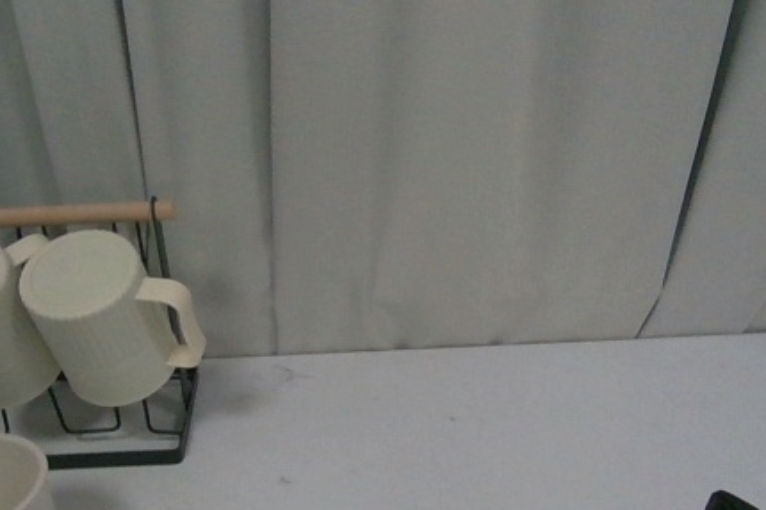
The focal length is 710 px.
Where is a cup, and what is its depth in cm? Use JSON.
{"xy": [89, 295], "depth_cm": 42.5}
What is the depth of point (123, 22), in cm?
46.0
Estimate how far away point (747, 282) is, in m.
0.623
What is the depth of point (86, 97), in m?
0.485
